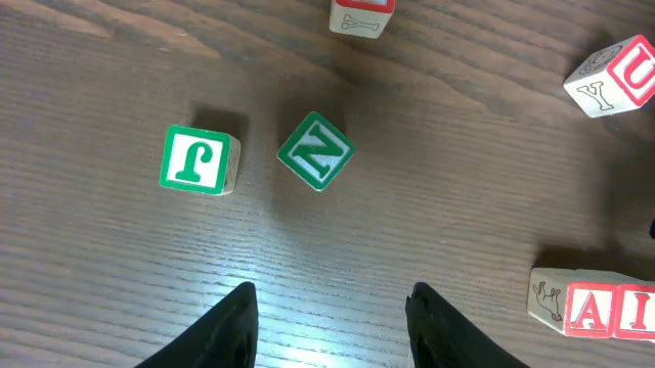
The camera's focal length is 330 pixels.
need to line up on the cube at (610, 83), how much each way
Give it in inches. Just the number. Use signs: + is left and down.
(-6.1, -1.7)
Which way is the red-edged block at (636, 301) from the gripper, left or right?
right
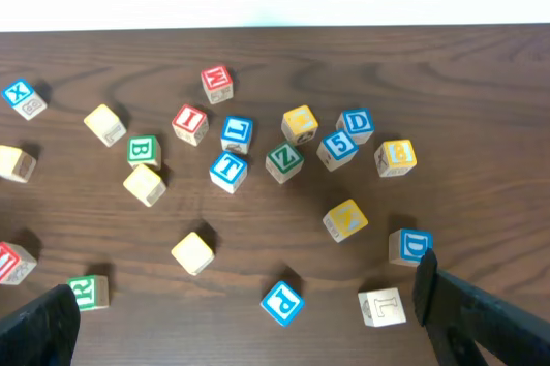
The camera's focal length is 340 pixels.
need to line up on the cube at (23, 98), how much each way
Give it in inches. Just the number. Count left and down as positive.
(+10.1, +0.0)
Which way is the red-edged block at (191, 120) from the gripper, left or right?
left
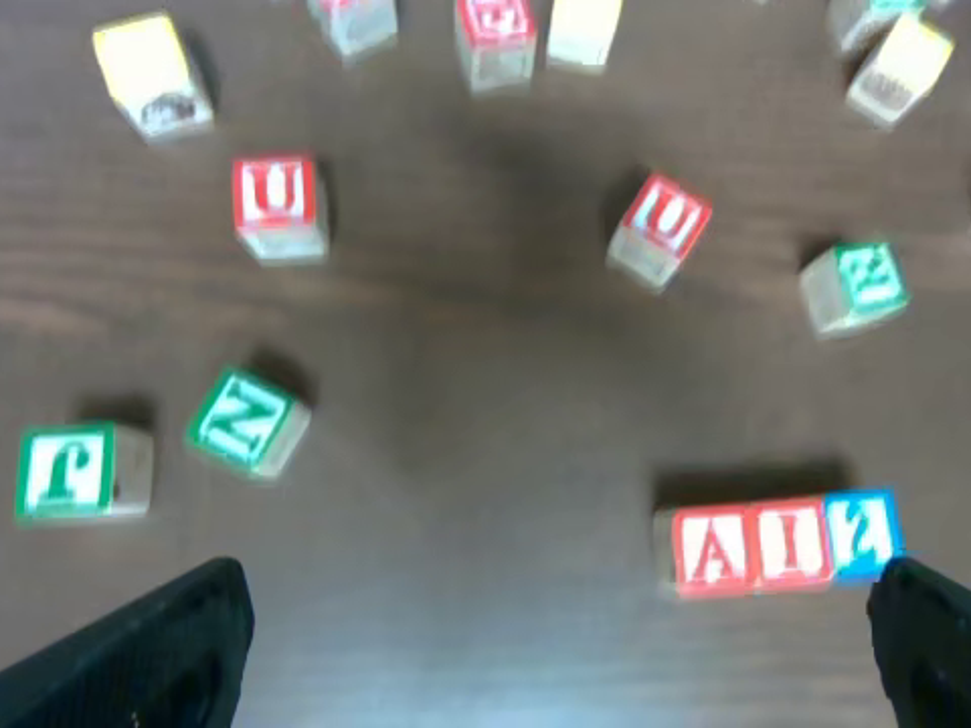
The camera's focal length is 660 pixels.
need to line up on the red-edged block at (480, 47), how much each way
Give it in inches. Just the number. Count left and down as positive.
(+1.3, -2.8)
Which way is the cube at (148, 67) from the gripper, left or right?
left
